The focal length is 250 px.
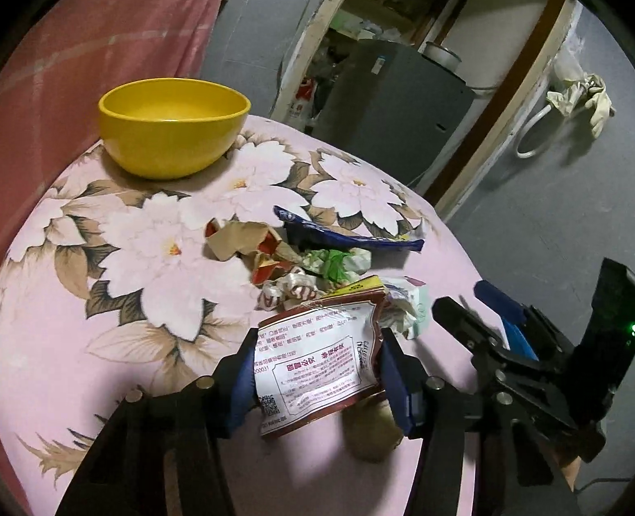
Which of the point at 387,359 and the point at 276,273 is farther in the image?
the point at 276,273

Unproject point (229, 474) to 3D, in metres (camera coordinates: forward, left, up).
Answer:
(0.070, 0.037, -0.089)

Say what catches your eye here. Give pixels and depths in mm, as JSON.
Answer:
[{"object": "table", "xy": [124, 248], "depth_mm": 119}, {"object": "round yellow plastic bowl", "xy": [173, 125], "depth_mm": 126}, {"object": "long dark blue foil wrapper", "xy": [349, 241], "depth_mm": 172}]

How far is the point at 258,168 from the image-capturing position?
0.223 m

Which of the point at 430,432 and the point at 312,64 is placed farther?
the point at 312,64

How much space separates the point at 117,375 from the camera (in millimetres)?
75

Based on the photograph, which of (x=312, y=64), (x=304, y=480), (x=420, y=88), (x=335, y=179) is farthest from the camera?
(x=312, y=64)

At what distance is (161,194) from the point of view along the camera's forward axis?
163 millimetres

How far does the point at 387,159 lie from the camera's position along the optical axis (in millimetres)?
1113

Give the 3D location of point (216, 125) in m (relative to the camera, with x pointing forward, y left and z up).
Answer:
(0.150, 0.071, 0.095)

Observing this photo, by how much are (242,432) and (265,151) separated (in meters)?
0.235

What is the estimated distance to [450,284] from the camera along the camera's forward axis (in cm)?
22.8

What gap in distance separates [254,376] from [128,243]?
112 mm

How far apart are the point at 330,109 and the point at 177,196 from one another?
1.337 meters

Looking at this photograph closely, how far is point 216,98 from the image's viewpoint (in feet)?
0.684

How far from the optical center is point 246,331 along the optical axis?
0.123 m

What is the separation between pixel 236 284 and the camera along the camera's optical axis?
5.71 inches

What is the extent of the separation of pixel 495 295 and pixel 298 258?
0.175 m
